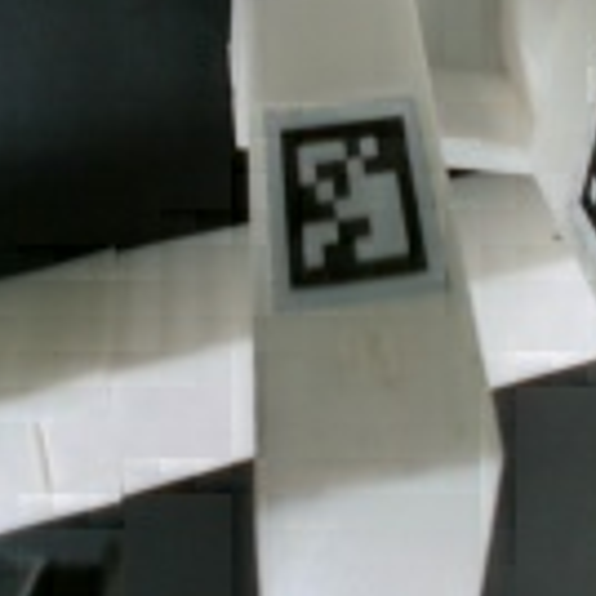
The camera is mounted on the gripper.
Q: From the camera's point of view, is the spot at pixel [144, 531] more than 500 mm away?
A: no
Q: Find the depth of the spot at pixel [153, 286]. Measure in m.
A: Somewhere near 0.17 m.
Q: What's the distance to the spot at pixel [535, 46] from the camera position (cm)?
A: Somewhere near 16 cm.
